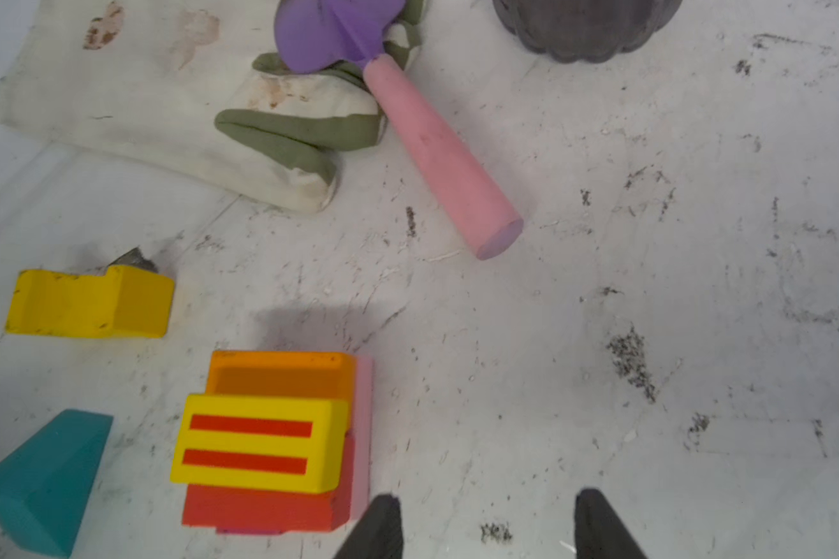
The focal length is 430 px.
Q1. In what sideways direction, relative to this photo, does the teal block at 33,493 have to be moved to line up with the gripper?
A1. right

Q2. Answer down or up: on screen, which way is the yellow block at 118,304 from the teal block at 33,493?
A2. up

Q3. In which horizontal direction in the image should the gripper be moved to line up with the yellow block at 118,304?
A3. left

